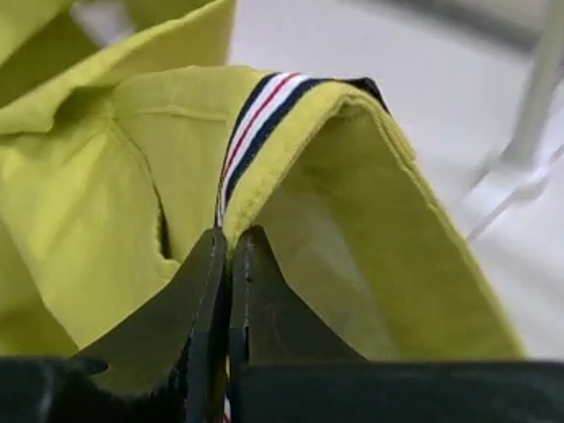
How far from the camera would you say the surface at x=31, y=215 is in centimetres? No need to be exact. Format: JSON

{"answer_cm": 24}

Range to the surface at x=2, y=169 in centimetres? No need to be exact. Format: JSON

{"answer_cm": 25}

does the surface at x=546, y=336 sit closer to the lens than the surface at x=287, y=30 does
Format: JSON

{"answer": true}

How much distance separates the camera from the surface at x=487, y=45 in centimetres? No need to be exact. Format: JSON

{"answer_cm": 77}

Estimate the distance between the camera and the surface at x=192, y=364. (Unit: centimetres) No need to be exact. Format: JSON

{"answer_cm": 8}

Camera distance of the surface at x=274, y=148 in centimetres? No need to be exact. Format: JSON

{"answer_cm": 14}

